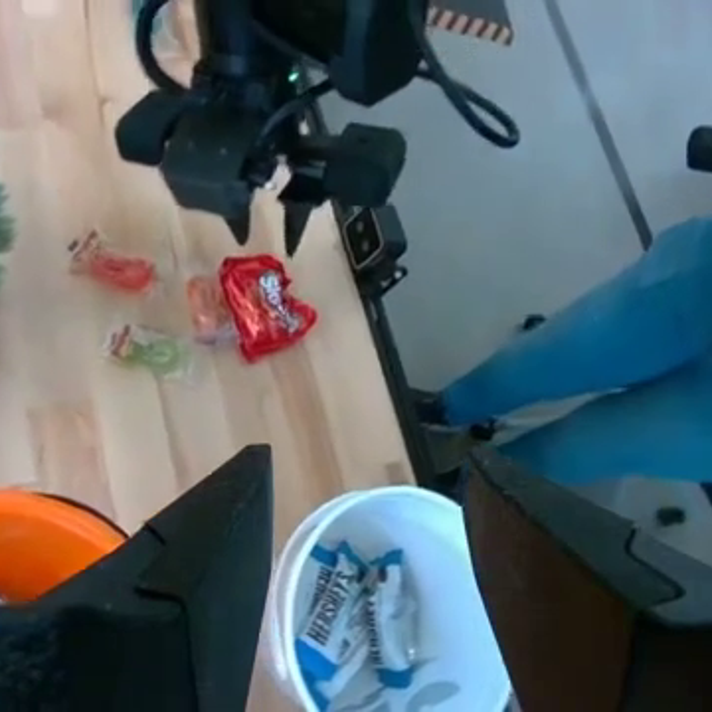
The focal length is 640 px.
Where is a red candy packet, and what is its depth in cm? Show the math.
Location: (273, 319)
Opposite edges: (246, 258), (285, 347)
Size in the image = √((285 - 246)² + (347 - 258)²) = 97 px
Physical size ≈ 7.5 cm
Distance from the camera = focal length × physical size / size in the image = 640 × 7.5 / 97 = 49.5 cm
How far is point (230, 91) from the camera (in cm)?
35.6
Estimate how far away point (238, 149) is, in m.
0.346
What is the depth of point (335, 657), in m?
0.411
